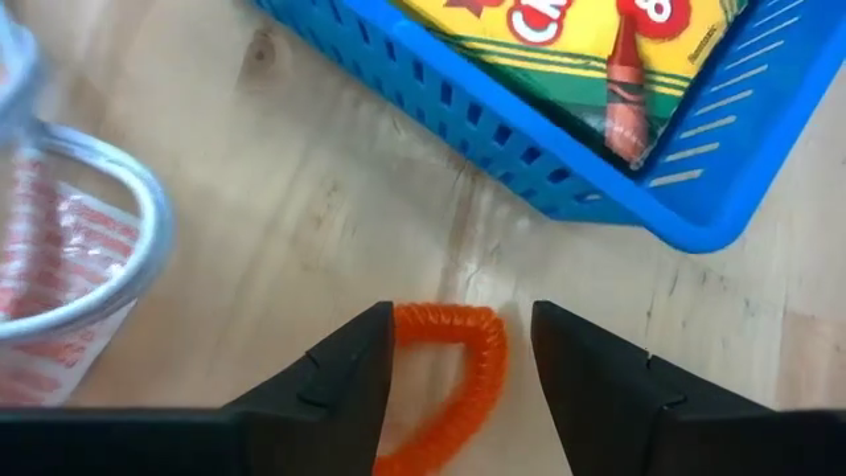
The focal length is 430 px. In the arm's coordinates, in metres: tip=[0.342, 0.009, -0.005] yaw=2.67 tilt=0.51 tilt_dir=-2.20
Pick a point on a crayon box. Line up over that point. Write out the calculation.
Crayon box: pixel (555, 39)
Going straight down, the gripper lands at: (463, 316)
Gap right in the image ≈ 0.016 m
Gap up in the image ≈ 0.062 m
Image right, in the arm's axes = (cos(yaw), sin(yaw)) = (cos(2.67), sin(2.67)) = (-0.891, 0.454)
Image up, in the arm's axes = (-sin(yaw), cos(yaw)) = (-0.454, -0.891)
Move = gap right * image right + gap up * image up = 0.016 * (-0.891, 0.454) + 0.062 * (-0.454, -0.891) = (-0.042, -0.048) m
New position = tip + move = (0.342, 0.009) + (-0.042, -0.048) = (0.300, -0.039) m
Distance to move = sqrt((-0.042)^2 + (-0.048)^2) = 0.064 m
Lined up before moving (within 0.02 m)? 0.064 >= 0.02, so no
